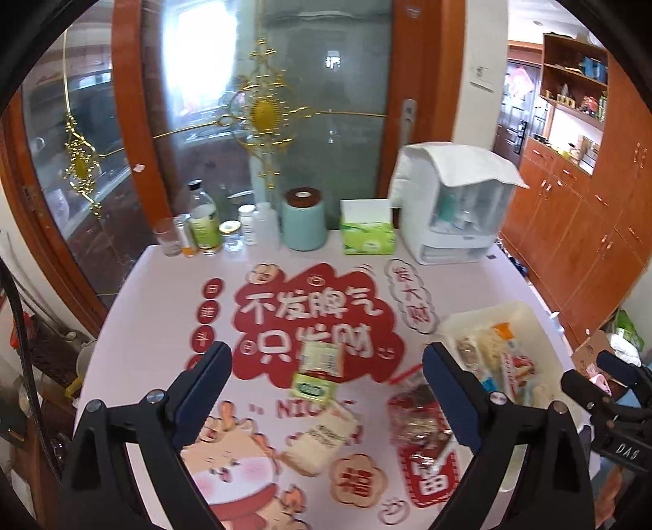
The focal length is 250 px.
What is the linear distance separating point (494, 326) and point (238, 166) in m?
0.717

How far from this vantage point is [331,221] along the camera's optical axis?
69.8cm

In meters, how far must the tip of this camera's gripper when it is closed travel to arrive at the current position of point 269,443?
0.300

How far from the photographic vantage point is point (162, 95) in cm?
39.6

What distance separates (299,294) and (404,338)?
0.237 metres

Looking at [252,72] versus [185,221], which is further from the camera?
[185,221]

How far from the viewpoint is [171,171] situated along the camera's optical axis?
0.543 m

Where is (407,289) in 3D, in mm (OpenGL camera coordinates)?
(190, -30, -552)

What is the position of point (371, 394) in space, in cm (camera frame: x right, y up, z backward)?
(7.8, -19.6, -38.1)

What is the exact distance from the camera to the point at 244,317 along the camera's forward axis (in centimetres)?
48.8

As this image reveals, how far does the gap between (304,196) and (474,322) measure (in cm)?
46.4

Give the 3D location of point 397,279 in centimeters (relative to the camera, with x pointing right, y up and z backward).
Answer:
(17.3, -0.7, -57.5)

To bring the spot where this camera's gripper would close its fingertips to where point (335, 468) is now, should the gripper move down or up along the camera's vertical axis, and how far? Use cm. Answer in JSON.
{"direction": "down", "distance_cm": 24.9}

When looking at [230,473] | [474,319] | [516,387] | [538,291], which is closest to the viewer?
[230,473]

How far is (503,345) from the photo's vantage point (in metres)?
0.398

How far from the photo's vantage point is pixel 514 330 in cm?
43.4

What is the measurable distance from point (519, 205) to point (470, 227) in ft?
5.915

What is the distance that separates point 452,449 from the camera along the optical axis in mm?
295

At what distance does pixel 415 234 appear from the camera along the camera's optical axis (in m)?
0.573

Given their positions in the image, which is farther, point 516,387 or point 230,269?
point 230,269

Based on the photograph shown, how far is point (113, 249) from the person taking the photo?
3.959 ft

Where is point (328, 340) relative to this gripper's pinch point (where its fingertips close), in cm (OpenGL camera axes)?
(0.9, -8.5, -32.6)

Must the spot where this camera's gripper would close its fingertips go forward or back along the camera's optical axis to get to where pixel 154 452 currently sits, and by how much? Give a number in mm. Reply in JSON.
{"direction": "back", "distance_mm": 88}

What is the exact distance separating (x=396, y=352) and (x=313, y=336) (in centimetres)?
15.9

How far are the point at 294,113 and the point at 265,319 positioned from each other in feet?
1.555

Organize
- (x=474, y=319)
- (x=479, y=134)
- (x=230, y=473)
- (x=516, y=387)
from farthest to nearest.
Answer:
(x=479, y=134), (x=474, y=319), (x=516, y=387), (x=230, y=473)
